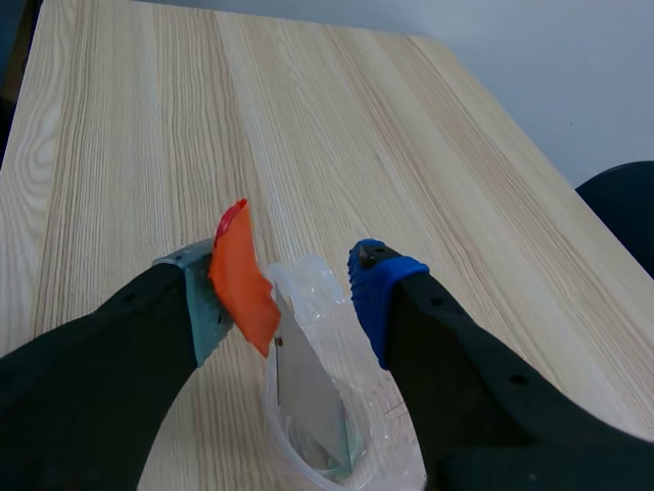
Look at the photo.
Q1. Is the camera closer to the spot at x=414, y=47 than to the spot at x=489, y=121? Write 1 for yes and 0 for no.
A1. 0

Q2. How far into the scene is the spot at x=449, y=276, counting from the camera, in mm? No need to be exact.
A2. 358 millimeters

Q3. Compare the depth of the spot at x=118, y=169 and the spot at x=492, y=151. Which is farther?
A3. the spot at x=492, y=151

